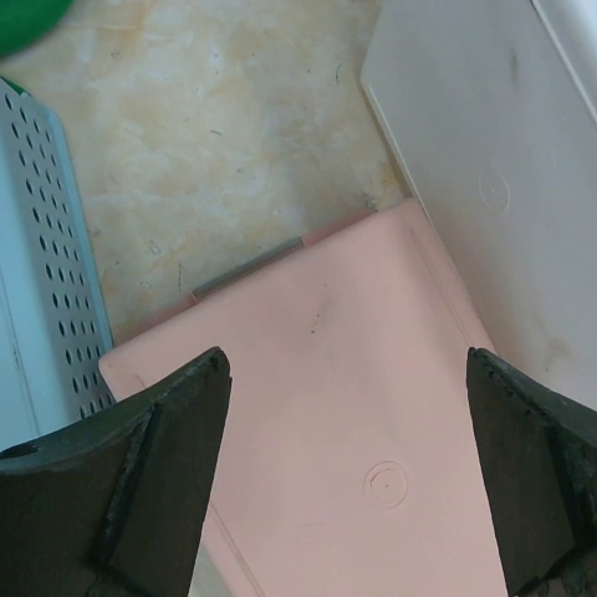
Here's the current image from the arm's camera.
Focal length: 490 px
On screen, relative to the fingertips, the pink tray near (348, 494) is lower.
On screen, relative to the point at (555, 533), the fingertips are higher.
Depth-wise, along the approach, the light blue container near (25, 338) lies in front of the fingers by 46 millimeters.
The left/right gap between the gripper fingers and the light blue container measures 150 millimeters to the left.
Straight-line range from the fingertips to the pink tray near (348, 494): 135 millimeters.
